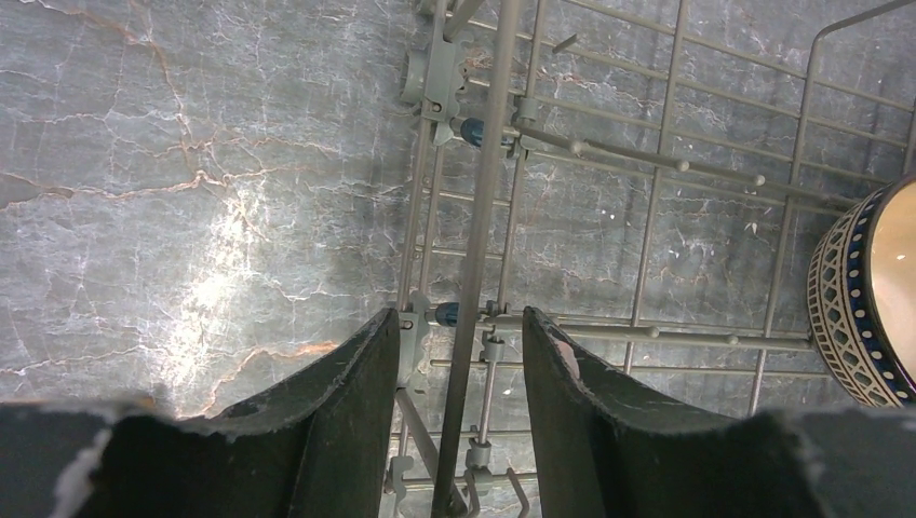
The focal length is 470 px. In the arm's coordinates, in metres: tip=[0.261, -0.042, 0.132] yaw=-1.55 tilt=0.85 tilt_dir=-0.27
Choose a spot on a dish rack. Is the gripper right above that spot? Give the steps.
Dish rack: pixel (793, 183)
Where the gripper would land: (395, 277)
Gap right in the picture ≈ 0.301 m
Gap up in the picture ≈ 0.058 m
Picture right, in the arm's axes = (cos(yaw), sin(yaw)) = (cos(-1.55), sin(-1.55)) = (0.021, -1.000)
Picture up, in the arm's axes = (-sin(yaw), cos(yaw)) = (1.000, 0.021)
Move = gap right × picture right + gap up × picture up = 0.301 × (0.021, -1.000) + 0.058 × (1.000, 0.021) = (0.064, -0.300) m
New position = tip + move = (0.261, -0.042) + (0.064, -0.300) = (0.325, -0.342) m
Length of the move = √(0.064² + (-0.300)²) = 0.307 m
Lined up (within 0.02 m)? 0.307 ≥ 0.02, so no
